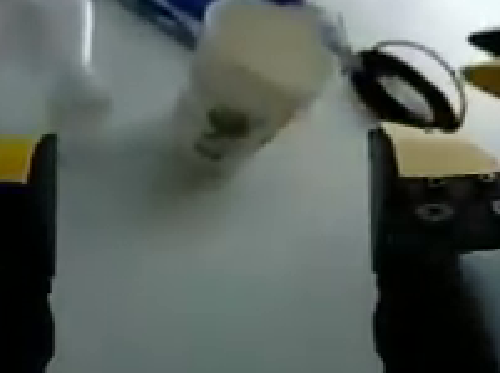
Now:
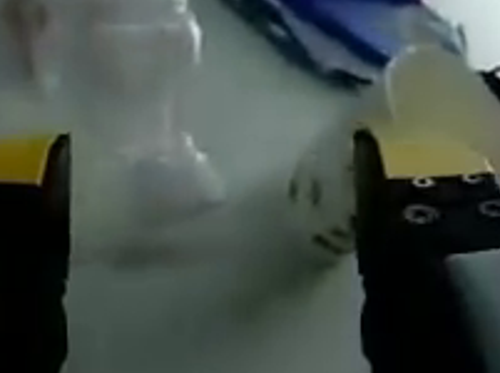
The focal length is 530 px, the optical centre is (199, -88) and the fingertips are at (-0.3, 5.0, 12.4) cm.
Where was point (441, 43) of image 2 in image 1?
[321, 26]
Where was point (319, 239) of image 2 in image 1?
[198, 148]
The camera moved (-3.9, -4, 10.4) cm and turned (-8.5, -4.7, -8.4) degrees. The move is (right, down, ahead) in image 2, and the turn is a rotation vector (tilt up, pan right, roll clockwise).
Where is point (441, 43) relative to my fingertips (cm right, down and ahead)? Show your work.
Match in image 1: (321, 26)
Lens distortion: too large to triangulate
Estimated depth ≈ 32.4 cm
Right of the camera ≈ 16.3 cm
Down from the camera ≈ 8.8 cm
From the fingertips = (right, down, depth) - fingertips = (16.3, 8.8, 32.4) - (-0.3, 5.0, 12.4) = (16.6, 3.8, 20.0) cm
Is that point where the fingertips would close? no
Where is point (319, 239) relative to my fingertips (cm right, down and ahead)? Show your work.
Match in image 1: (198, 148)
Lens distortion: too large to triangulate
Estimated depth ≈ 16.8 cm
Right of the camera ≈ 4.5 cm
Down from the camera ≈ 12.3 cm
From the fingertips = (right, down, depth) - fingertips = (4.5, 12.3, 16.8) - (-0.3, 5.0, 12.4) = (4.8, 7.3, 4.4) cm
Is that point where the fingertips would close? no
